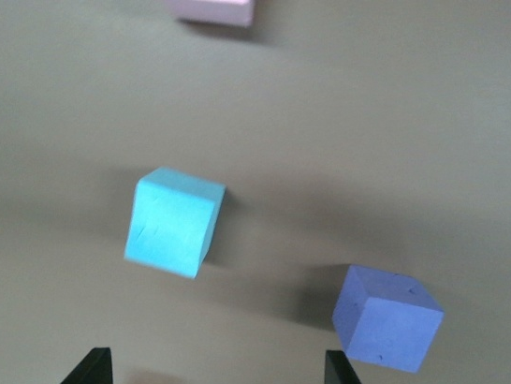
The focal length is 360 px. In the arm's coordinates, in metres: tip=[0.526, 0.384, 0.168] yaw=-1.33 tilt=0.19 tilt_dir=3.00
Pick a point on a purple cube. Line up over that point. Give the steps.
Purple cube: pixel (386, 319)
Spot straight below the gripper: (245, 234)
Gap right in the picture ≈ 0.113 m
Gap up in the picture ≈ -0.046 m
Picture right, in the arm's axes = (cos(yaw), sin(yaw)) = (cos(-1.33), sin(-1.33)) = (0.238, -0.971)
Picture up, in the arm's axes = (-sin(yaw), cos(yaw)) = (0.971, 0.238)
Move = gap right · picture right + gap up · picture up = 0.113 · (0.238, -0.971) + (-0.046) · (0.971, 0.238) = (-0.018, -0.121) m
Goal = tip + move = (0.526, 0.384) + (-0.018, -0.121) = (0.508, 0.263) m
Length of the move = √((-0.018)² + (-0.121)²) = 0.122 m
Lined up already (within 0.02 m)? 0.122 ≥ 0.02, so no
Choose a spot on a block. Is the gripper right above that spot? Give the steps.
Block: pixel (173, 222)
Spot straight below the gripper: (245, 234)
Gap right in the picture ≈ -0.051 m
Gap up in the picture ≈ 0.029 m
Picture right, in the arm's axes = (cos(yaw), sin(yaw)) = (cos(-1.33), sin(-1.33)) = (0.238, -0.971)
Picture up, in the arm's axes = (-sin(yaw), cos(yaw)) = (0.971, 0.238)
Move = gap right · picture right + gap up · picture up = -0.051 · (0.238, -0.971) + 0.029 · (0.971, 0.238) = (0.016, 0.056) m
Goal = tip + move = (0.526, 0.384) + (0.016, 0.056) = (0.542, 0.440) m
Length of the move = √(0.016² + 0.056²) = 0.058 m
Lined up (within 0.02 m)? 0.058 ≥ 0.02, so no
